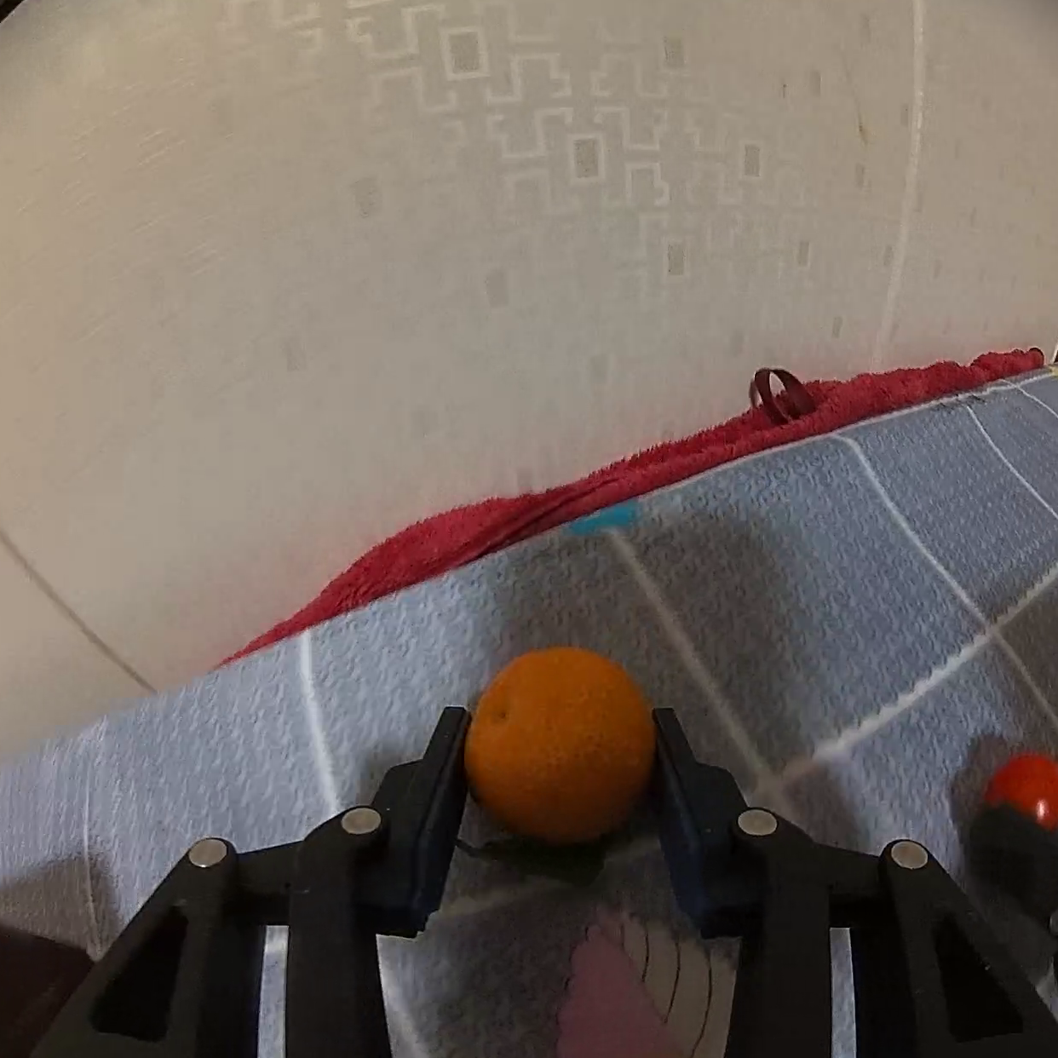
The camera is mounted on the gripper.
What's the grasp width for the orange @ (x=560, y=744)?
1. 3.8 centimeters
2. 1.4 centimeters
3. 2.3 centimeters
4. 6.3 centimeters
1
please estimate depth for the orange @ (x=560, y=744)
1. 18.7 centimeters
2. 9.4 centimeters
2
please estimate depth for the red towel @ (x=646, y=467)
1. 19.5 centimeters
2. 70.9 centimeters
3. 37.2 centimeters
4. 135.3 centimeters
1
